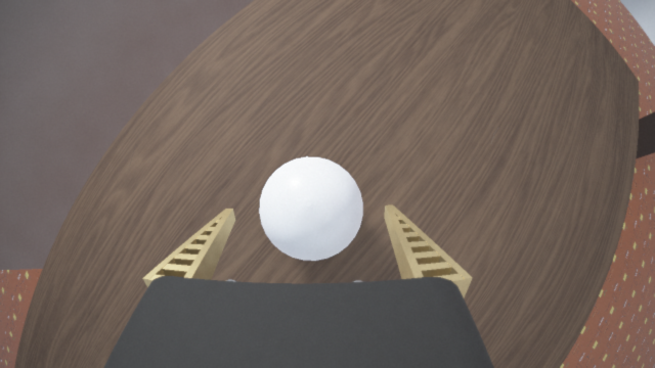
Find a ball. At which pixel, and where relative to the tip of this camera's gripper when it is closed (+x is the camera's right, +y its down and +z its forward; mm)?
[311,209], offset (1, -1, 17)

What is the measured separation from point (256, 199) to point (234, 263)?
0.054m

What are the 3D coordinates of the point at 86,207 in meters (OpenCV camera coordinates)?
(-0.250, 0.024, 0.206)

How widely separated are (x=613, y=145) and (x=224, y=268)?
494mm

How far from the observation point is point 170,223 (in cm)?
20.6

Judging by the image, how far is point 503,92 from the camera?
0.233 metres

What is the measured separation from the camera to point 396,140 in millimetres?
221

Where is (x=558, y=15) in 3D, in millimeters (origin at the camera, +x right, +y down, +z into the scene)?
(368, -268, 267)

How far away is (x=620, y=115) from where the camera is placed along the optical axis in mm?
239

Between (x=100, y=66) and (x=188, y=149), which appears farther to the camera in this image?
(x=100, y=66)

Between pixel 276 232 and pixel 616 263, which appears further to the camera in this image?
pixel 616 263

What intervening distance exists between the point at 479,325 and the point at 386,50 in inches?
10.54

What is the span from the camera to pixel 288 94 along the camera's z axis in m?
0.227

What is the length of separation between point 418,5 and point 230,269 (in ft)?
1.068

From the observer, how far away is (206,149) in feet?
0.715

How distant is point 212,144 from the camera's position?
21.9 cm

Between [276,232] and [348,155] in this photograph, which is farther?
[348,155]

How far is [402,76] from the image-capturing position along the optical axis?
9.16 inches
